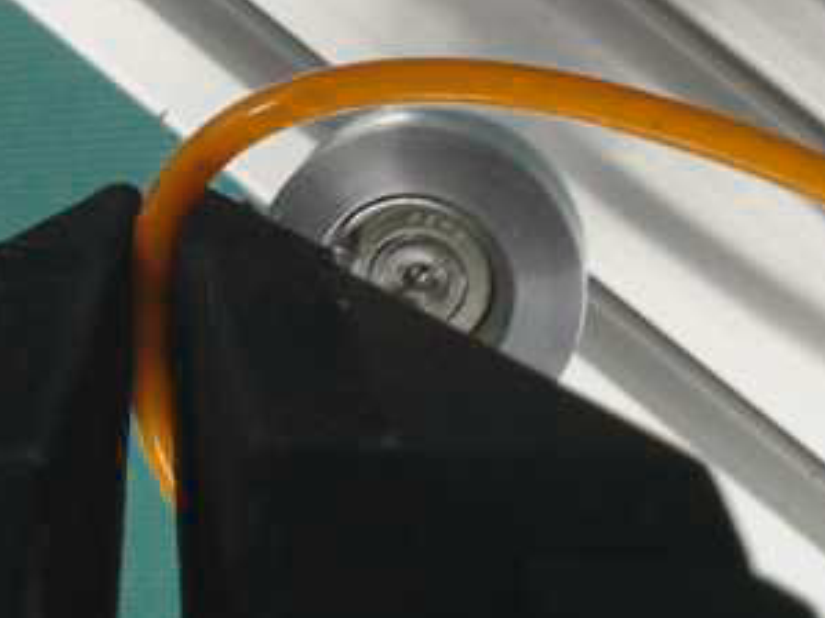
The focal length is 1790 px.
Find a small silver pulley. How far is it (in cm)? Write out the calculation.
Pixel: (431, 202)
Edges: (323, 142), (586, 288)
Apparent size = √((586 − 323)² + (288 − 142)²) = 301 px
Real size ≈ 2.8 cm
Distance = focal length × real size / apparent size = 1790 × 2.8 / 301 = 16.7 cm
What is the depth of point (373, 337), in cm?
10.4
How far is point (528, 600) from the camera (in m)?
0.074
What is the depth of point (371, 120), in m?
0.173
